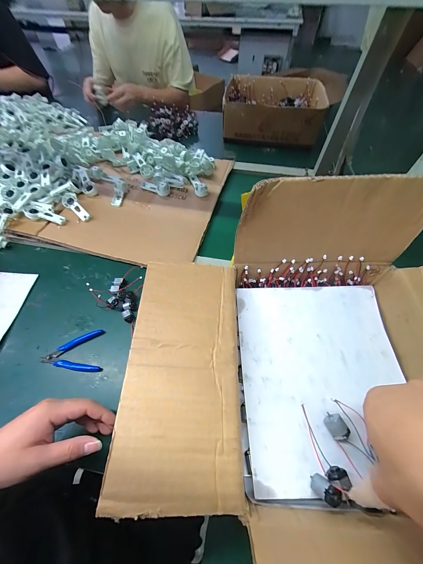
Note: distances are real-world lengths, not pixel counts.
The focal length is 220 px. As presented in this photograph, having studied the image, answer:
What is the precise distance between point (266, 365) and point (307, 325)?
0.287ft

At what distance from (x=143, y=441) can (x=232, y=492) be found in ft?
0.289

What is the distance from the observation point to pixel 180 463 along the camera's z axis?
188 millimetres

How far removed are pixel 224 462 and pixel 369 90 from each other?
2.751 ft

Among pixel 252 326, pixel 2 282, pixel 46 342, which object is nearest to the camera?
pixel 252 326

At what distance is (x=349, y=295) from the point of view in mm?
340

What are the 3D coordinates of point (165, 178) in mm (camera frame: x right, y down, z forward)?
(-137, -306, 660)

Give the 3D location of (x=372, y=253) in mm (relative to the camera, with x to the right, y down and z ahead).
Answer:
(218, -37, 301)

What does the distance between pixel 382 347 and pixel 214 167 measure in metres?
0.664

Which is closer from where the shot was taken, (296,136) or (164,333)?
(164,333)

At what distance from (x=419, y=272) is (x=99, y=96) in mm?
1079

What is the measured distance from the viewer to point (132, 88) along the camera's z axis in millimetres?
806

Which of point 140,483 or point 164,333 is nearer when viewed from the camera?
point 140,483

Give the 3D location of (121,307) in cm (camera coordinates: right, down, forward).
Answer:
(-19.1, 5.4, 46.2)

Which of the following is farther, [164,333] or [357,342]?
[357,342]

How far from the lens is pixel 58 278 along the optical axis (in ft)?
1.674

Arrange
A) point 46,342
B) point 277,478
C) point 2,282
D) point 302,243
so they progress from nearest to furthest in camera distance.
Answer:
point 277,478, point 302,243, point 46,342, point 2,282

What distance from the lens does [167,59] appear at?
97.8 cm

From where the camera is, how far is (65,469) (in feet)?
1.291

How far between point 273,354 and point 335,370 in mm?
80

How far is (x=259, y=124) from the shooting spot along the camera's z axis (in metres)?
0.809

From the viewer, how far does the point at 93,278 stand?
0.514 m

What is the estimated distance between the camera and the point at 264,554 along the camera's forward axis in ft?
0.489
